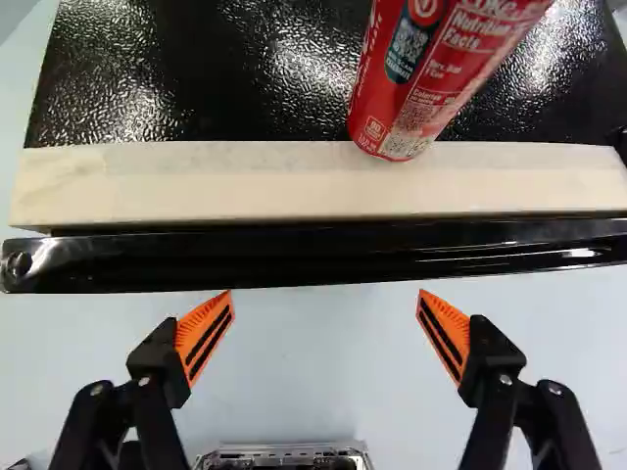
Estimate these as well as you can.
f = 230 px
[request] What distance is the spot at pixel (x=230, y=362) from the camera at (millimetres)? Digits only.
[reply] 910
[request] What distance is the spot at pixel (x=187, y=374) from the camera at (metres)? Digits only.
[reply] 0.123
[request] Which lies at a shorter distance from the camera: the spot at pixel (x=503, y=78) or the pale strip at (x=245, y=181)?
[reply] pale strip at (x=245, y=181)
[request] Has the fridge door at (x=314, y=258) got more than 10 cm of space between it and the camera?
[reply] Yes.
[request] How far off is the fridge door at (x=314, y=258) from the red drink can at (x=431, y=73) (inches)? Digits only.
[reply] 4.5
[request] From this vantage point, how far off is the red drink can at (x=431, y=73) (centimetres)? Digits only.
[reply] 8.8
